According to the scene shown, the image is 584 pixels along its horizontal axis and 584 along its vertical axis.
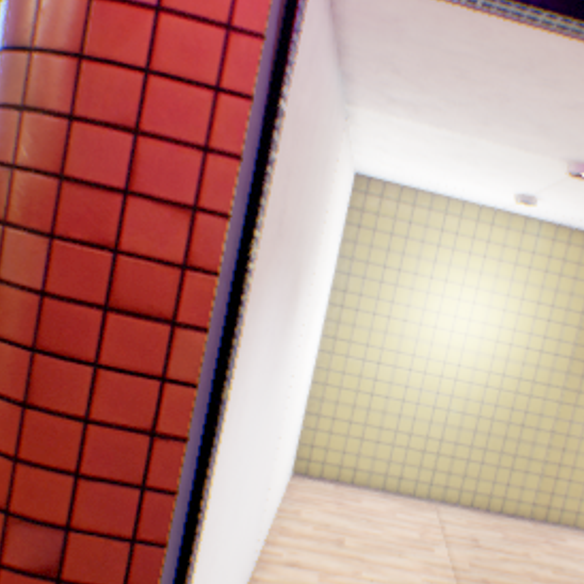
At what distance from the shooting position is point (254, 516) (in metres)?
5.63

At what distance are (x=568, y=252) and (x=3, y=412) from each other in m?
8.55

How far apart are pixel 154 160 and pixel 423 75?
267cm

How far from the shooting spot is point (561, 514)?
954 centimetres

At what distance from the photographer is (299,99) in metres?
3.45

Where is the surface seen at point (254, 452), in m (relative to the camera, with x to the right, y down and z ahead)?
(-0.22, 1.10, 4.67)

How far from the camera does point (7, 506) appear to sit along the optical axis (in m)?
2.58

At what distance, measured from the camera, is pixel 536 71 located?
12.6ft

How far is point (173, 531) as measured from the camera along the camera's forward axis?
2531 mm

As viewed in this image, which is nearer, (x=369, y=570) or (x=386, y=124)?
(x=386, y=124)

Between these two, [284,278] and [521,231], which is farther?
[521,231]

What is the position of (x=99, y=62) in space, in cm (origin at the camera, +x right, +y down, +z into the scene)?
(-58, -71, 249)

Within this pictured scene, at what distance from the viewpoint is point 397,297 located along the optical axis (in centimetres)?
978

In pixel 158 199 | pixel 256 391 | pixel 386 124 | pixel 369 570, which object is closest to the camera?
pixel 158 199

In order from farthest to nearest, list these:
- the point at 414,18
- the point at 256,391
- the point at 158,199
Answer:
the point at 256,391 > the point at 414,18 > the point at 158,199

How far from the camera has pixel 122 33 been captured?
2459 millimetres

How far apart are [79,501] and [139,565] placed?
30 cm

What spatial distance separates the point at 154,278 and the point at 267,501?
4673 mm

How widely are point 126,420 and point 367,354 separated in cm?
758

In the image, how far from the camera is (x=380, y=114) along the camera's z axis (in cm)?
595

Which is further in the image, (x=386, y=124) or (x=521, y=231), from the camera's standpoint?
(x=521, y=231)

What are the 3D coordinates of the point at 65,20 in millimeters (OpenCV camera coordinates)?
(-690, -857, 2549)

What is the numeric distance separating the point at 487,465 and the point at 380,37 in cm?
729
